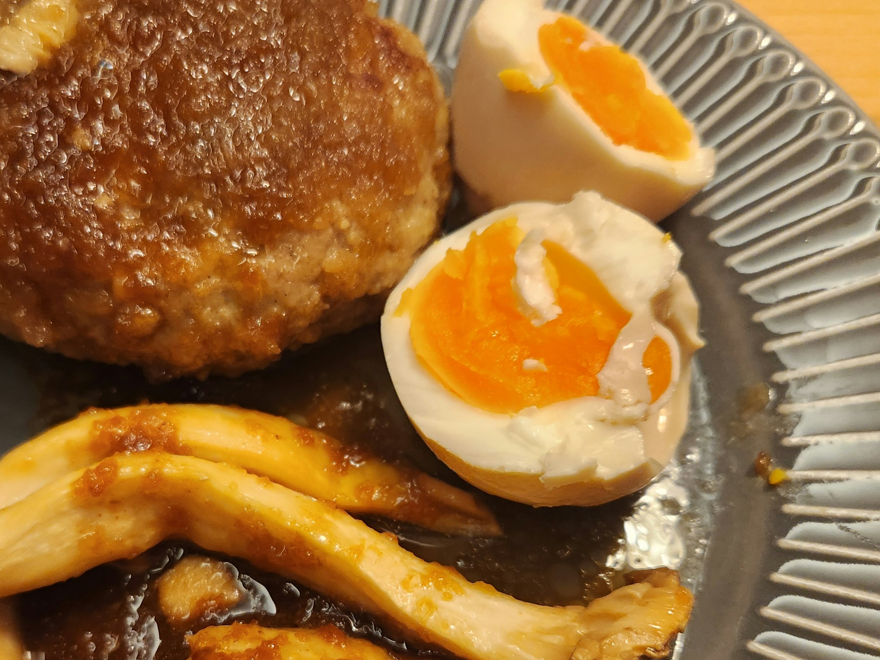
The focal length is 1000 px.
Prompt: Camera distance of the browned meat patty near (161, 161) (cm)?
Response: 16.0

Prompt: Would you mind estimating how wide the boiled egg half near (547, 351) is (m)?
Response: 0.050

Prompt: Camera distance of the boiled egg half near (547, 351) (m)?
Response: 0.161

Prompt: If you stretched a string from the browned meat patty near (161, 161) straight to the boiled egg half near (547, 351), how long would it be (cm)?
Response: 6.9

